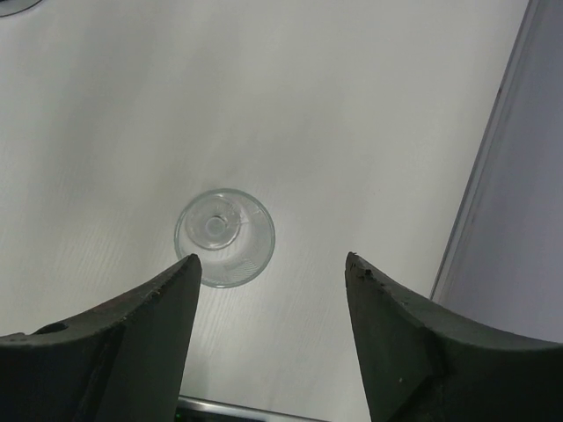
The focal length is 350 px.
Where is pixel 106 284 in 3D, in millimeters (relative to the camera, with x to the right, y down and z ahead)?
(-160, 65, 314)

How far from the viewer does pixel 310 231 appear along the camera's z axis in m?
0.36

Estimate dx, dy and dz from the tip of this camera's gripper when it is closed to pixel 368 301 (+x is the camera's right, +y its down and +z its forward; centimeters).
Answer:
(3.1, 0.7, -4.2)

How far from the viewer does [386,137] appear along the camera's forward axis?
37.9 cm

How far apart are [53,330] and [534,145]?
1.663 ft

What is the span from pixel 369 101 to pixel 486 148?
0.557 ft

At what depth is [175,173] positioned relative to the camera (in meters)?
0.32

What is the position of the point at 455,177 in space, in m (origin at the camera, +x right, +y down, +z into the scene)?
(0.207, -0.044, 0.409)

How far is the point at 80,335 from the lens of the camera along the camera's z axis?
66mm

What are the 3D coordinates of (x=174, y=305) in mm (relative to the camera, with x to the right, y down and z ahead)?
(-34, 29, 109)

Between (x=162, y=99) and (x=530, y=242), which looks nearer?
(x=162, y=99)

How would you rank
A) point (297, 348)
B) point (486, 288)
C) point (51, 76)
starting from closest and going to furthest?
point (51, 76) → point (297, 348) → point (486, 288)

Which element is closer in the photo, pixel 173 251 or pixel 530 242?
pixel 173 251

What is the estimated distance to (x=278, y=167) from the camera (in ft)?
1.15

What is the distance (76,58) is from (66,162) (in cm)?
9.0

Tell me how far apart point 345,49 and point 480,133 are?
0.20m

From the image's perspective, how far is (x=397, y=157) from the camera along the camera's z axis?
0.39m

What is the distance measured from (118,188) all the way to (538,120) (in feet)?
1.60

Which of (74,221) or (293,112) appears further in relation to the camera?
(293,112)

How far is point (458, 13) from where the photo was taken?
0.39 meters

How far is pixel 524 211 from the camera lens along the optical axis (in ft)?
1.31

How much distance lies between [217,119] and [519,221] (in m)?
0.36

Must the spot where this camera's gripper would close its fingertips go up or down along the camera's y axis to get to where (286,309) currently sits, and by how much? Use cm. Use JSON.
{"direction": "down", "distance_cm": 8.0}

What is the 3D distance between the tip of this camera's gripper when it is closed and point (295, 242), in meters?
0.21

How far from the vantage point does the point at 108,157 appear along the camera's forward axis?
1.007ft

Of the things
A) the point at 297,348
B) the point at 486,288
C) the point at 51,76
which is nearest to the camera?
the point at 51,76

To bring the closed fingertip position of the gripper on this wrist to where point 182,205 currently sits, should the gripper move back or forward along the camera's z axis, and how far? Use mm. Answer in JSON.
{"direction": "forward", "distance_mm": 178}
